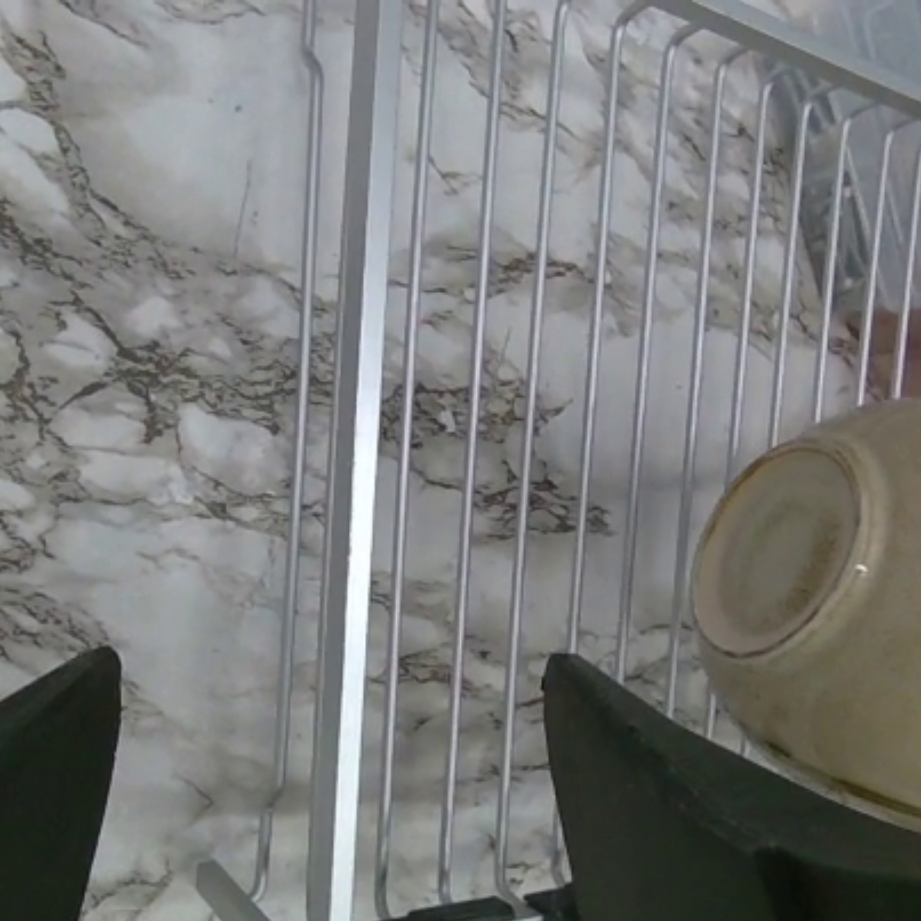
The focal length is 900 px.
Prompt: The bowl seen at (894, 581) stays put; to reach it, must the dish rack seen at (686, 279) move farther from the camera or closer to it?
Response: closer

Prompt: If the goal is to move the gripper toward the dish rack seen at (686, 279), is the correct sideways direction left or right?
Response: right

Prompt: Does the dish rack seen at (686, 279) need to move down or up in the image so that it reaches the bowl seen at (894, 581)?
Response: down

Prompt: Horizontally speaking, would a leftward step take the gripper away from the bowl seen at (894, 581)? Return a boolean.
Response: true

